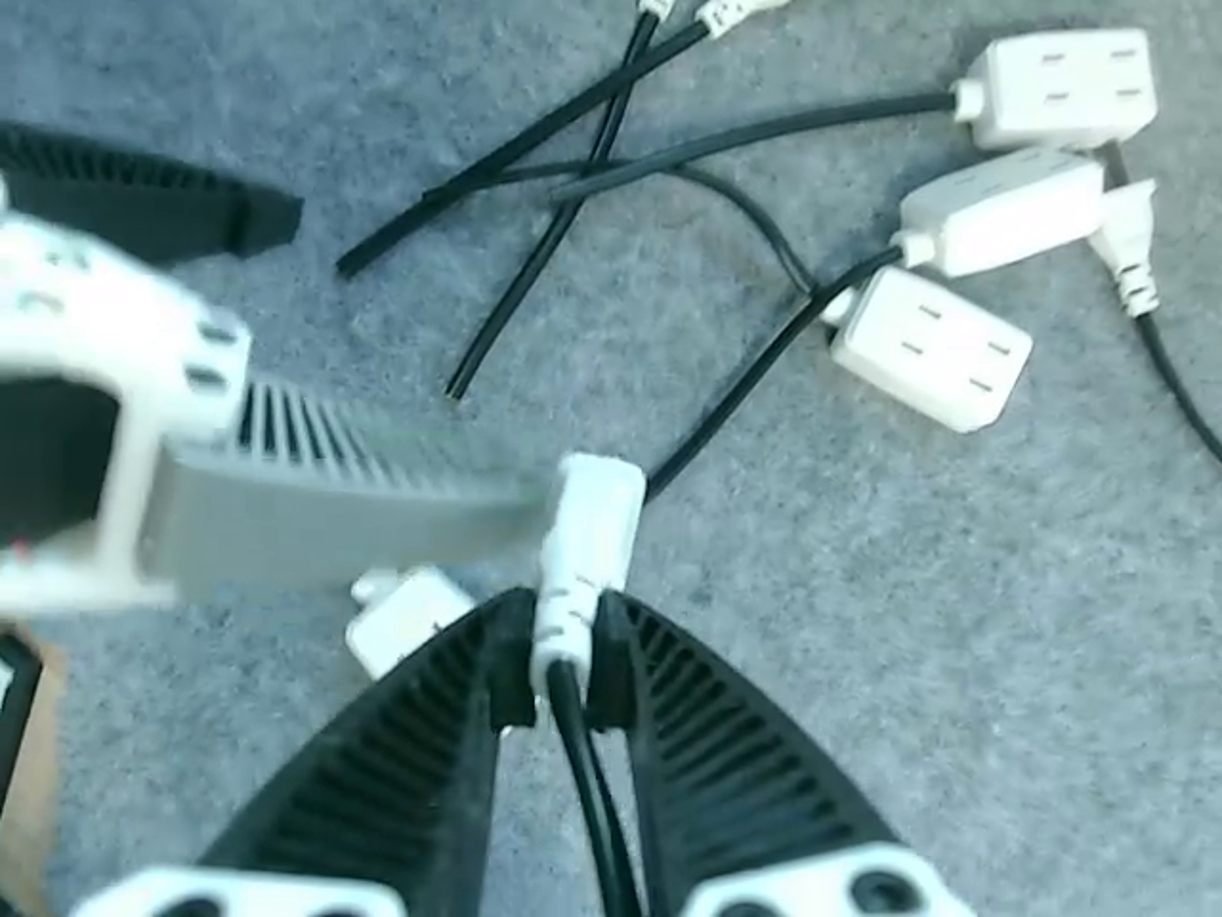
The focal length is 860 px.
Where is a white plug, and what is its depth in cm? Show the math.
Pixel: (990, 214)
Edge pixels: (985, 163), (1017, 261)
Span in pixels = sqrt((1017 - 985)^2 + (261 - 163)^2) = 103 px
Actual span: about 3.2 cm
Depth = focal length * actual span / span in pixels = 860 * 3.2 / 103 = 26.7 cm
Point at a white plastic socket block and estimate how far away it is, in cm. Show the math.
Pixel: (913, 339)
Edge pixels: (853, 305), (1008, 392)
Span in pixels = sqrt((1008 - 853)^2 + (392 - 305)^2) = 178 px
Actual span: about 5.1 cm
Depth = focal length * actual span / span in pixels = 860 * 5.1 / 178 = 24.6 cm
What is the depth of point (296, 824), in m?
0.083
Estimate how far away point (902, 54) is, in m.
0.284
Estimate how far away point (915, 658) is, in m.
0.264
